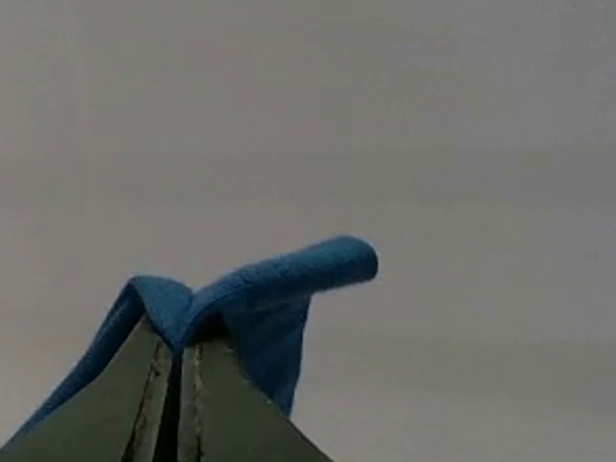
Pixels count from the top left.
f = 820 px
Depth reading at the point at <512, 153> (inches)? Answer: The camera is 29.7 inches from the point at <512, 153>.
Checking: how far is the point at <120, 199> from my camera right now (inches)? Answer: It's about 35.5 inches away.
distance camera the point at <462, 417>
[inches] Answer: Its depth is about 32.7 inches.
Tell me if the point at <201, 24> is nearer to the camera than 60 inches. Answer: Yes.
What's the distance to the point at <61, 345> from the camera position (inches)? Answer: About 38.6 inches from the camera.
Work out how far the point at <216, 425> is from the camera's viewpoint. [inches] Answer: Approximately 3.5 inches.
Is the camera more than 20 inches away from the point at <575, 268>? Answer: Yes.
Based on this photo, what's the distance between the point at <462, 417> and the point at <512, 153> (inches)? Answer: Straight line: 10.5 inches.
